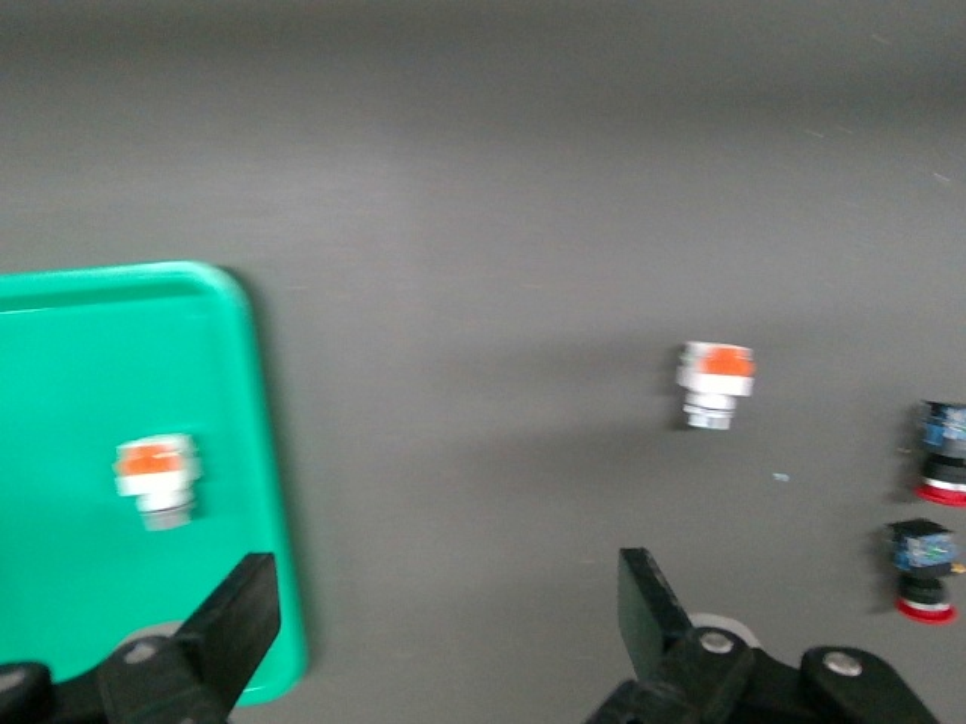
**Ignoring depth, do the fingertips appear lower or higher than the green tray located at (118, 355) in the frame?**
lower

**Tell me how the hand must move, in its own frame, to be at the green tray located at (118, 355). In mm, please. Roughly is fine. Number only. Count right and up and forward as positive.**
[-254, +50, +255]

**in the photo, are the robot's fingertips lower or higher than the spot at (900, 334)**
lower

